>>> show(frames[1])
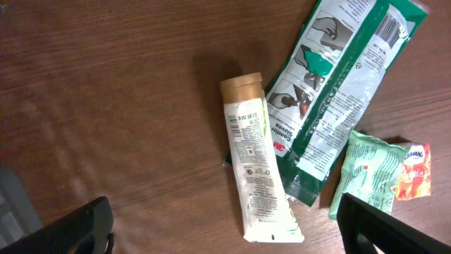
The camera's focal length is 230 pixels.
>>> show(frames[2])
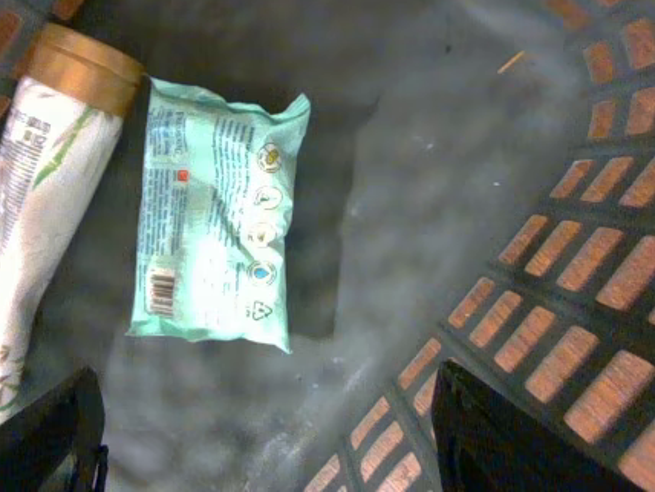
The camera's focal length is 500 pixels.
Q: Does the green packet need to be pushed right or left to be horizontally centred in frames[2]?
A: right
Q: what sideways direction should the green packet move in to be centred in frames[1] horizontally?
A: left
